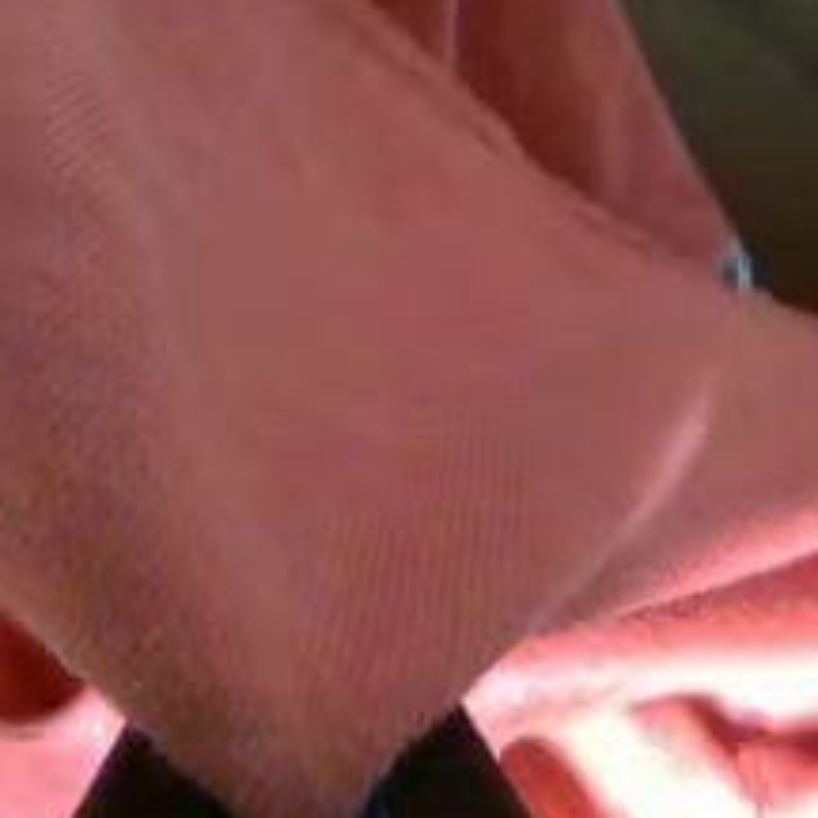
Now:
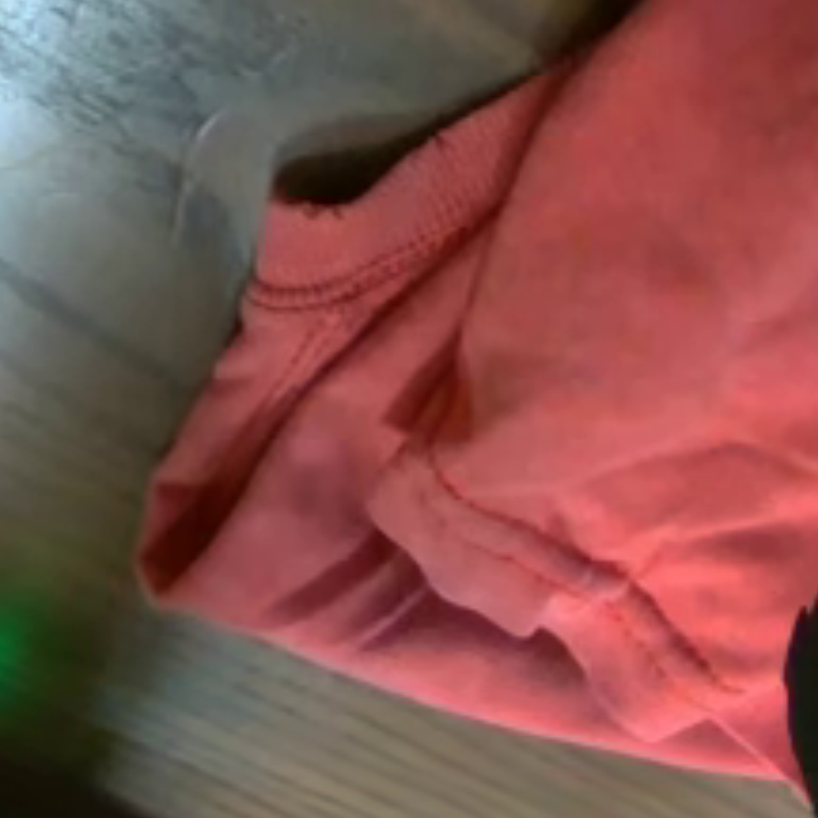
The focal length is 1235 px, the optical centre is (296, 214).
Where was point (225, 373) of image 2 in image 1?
out of view
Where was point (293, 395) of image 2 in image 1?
out of view
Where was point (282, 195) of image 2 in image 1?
out of view
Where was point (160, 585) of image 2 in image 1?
out of view
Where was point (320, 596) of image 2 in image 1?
out of view
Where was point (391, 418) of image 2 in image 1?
out of view
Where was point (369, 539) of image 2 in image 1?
out of view
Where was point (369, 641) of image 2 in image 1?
out of view
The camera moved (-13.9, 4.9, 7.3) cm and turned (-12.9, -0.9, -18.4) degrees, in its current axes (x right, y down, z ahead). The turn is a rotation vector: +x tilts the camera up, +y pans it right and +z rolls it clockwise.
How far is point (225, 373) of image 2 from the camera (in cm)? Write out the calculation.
In image 1: out of view, so can't triangulate
Depth by eye ≈ 19.5 cm
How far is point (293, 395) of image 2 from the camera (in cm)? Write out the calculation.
In image 1: out of view, so can't triangulate
Depth by eye ≈ 19.0 cm
